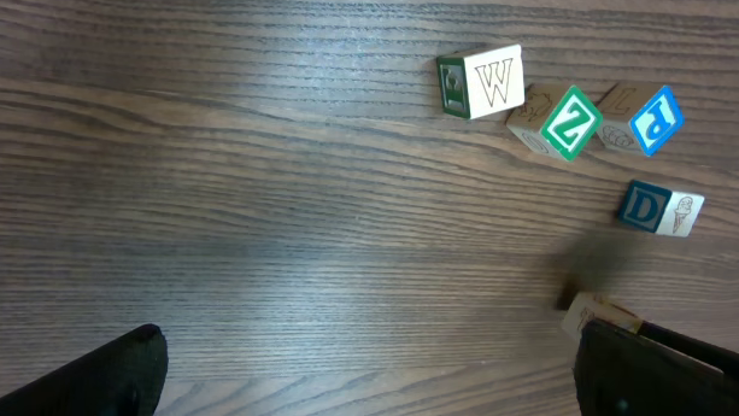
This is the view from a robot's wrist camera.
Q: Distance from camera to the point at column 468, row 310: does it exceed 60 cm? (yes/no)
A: No
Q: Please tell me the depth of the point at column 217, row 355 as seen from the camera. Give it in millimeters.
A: Around 225 mm
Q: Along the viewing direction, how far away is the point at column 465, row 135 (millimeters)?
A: Around 225 mm
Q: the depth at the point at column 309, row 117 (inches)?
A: Around 7.8 in
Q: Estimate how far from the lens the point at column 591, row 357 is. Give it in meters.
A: Around 0.087 m
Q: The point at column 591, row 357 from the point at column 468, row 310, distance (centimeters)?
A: Around 18.5 cm
